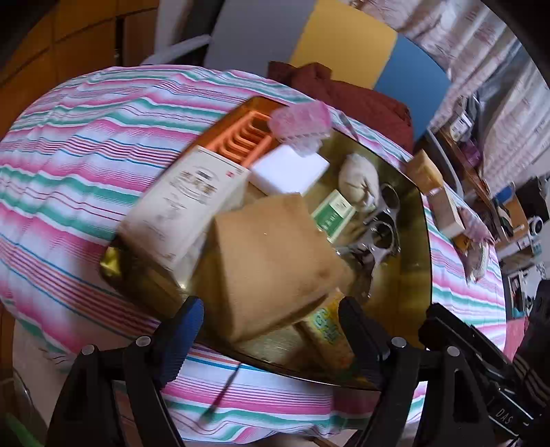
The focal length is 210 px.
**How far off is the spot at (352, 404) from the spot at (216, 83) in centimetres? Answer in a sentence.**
Taking depth into account, the spot at (216, 83) and the spot at (352, 404) are 52.9 cm apart.

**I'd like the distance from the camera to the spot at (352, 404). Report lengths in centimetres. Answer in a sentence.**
Along the camera's viewing axis, the spot at (352, 404) is 15.5 cm out.

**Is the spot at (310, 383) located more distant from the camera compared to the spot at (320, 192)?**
no

